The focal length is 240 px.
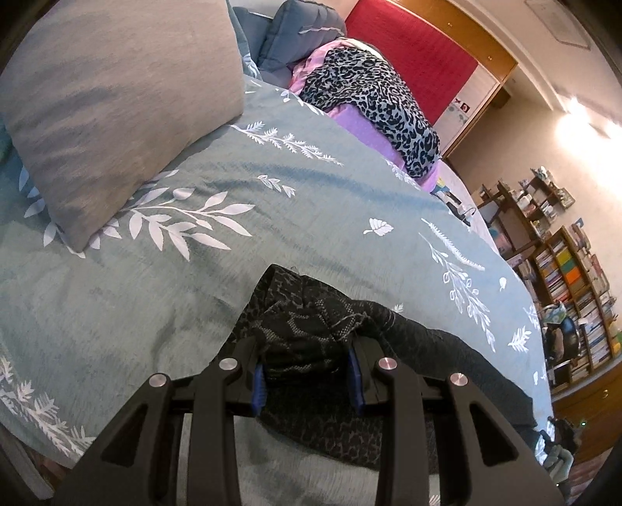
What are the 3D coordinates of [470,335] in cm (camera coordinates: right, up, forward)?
(35.8, -17.1, 41.9)

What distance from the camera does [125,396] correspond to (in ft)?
0.37

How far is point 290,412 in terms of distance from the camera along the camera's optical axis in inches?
6.58

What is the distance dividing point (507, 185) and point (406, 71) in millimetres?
2200

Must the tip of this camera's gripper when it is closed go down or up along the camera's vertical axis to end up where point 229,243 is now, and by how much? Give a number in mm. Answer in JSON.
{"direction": "up", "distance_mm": 51}

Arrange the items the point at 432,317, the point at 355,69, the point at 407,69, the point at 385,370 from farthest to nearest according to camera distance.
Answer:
the point at 407,69 > the point at 355,69 > the point at 432,317 > the point at 385,370

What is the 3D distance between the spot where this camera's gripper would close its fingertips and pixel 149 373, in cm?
13.2

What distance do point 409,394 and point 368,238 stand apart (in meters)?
0.37

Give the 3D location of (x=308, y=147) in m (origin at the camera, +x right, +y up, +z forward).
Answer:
(0.002, 0.233, 0.472)

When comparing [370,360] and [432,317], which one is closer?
[370,360]

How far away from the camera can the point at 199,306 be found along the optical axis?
0.21 meters

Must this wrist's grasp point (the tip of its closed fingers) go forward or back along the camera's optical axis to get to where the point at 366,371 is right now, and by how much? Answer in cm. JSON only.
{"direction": "back", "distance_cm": 5.5}

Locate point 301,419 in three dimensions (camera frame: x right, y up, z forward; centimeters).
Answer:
(-0.5, -13.5, 16.7)

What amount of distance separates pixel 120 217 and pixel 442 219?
2.503 ft

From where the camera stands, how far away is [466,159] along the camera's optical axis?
421.5 centimetres

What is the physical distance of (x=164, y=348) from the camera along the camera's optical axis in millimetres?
163

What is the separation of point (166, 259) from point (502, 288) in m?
0.96

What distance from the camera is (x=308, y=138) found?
0.49m

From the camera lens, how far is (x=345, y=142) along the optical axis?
0.56 metres

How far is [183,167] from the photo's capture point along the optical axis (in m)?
0.28

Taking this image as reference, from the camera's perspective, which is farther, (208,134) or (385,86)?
(385,86)

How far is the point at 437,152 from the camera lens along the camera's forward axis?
891mm

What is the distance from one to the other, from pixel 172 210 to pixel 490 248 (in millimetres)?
984

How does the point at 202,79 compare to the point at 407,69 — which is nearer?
the point at 202,79

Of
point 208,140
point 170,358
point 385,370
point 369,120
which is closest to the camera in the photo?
point 385,370

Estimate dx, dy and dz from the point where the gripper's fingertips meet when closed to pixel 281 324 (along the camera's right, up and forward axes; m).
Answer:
(-0.011, 0.006, -0.031)

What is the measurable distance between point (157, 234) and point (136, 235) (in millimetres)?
25
